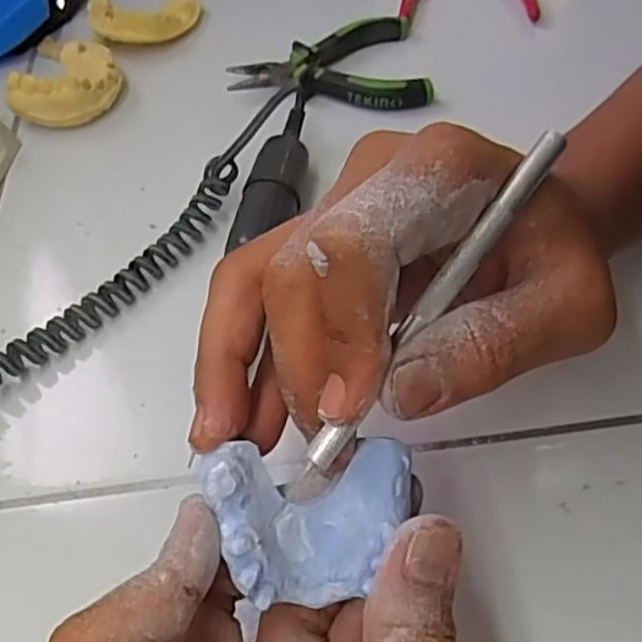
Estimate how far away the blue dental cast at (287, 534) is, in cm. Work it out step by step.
Edge pixels: (199, 490), (412, 490)
Actual span across the view: about 5.9 cm
Span in pixels = 412 - 199 = 213 px
Focal length: about 710 px
Depth = focal length * actual span / span in pixels = 710 * 5.9 / 213 = 19.7 cm
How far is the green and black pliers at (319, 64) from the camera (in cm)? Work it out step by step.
Edge pixels: (228, 87), (433, 87)
Actual span across the view: about 12.2 cm
Span in pixels = 433 - 228 = 205 px
Depth = focal length * actual span / span in pixels = 710 * 12.2 / 205 = 42.3 cm
